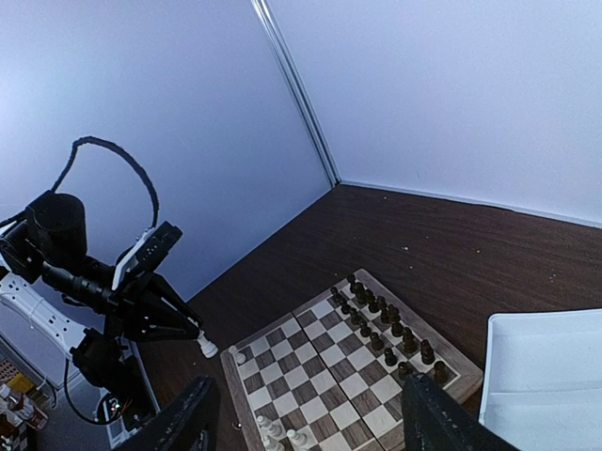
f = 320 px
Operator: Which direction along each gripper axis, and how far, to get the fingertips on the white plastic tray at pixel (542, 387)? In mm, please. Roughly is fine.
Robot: The fingertips need to go 271 millimeters to the right, 192 millimeters down and 103 millimeters forward.
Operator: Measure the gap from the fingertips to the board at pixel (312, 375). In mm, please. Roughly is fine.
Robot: roughly 340 millimeters
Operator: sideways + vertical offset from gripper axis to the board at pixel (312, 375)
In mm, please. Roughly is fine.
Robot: The sideways and vertical offset from the gripper's axis to the board at pixel (312, 375) is 7 millimeters to the right and 260 millimeters down.
